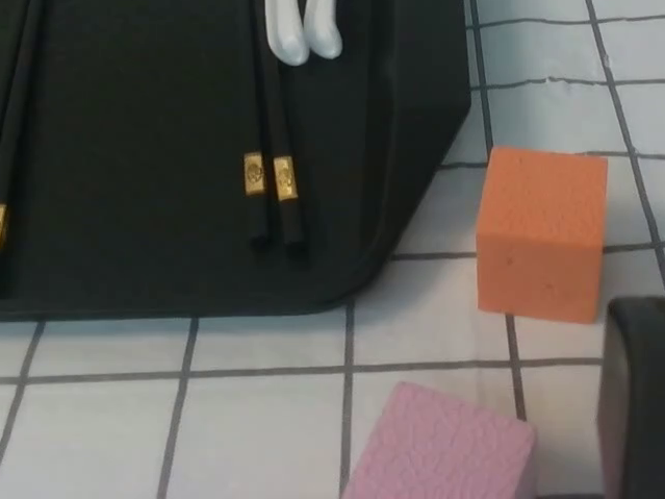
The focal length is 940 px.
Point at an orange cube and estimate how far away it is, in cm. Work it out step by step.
Pixel: (541, 232)
Opposite edges: (532, 318), (548, 151)
Apparent span = sqrt((548 - 532)^2 + (318 - 151)^2) = 168 px
Real span: about 4.9 cm
Distance from the camera = focal length * real span / apparent span = 940 * 4.9 / 168 = 27.4 cm
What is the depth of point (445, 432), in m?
0.225
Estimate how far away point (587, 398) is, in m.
0.258
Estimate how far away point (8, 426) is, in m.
0.277
